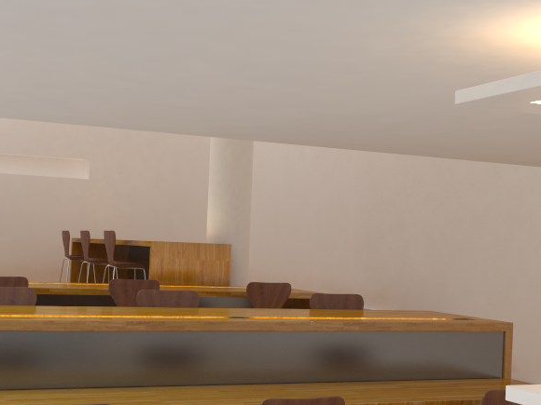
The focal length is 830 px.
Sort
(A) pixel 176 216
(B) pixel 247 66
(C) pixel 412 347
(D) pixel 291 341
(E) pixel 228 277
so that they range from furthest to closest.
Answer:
(A) pixel 176 216
(E) pixel 228 277
(C) pixel 412 347
(D) pixel 291 341
(B) pixel 247 66

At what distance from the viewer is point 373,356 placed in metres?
4.40

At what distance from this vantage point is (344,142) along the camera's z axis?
6.68 feet

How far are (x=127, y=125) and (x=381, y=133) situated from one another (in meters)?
0.56

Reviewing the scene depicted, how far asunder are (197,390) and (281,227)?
22.2 ft

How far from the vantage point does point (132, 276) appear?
396 inches

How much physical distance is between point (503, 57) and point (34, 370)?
299 centimetres

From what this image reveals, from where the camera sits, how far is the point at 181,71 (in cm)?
125

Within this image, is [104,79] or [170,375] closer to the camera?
[104,79]

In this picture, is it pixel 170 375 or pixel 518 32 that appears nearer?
pixel 518 32

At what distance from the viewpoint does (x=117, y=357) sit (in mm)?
3778

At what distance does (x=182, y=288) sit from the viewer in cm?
675

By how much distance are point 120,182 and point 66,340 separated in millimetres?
7244

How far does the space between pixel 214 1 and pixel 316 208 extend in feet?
29.2

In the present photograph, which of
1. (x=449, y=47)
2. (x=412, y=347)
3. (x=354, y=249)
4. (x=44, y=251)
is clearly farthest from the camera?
(x=44, y=251)

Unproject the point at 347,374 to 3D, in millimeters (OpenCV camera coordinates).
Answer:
(398, 897, 4324)

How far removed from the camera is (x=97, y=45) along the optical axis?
1092 millimetres

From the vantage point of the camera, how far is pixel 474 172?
7.34m

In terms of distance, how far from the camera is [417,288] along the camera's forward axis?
794cm

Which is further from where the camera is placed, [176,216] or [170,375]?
[176,216]

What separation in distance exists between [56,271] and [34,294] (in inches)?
240

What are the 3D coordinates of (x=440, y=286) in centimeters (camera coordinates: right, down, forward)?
(153, 76, 764)

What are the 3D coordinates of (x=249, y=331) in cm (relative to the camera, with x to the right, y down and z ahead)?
(-10, 64, 408)
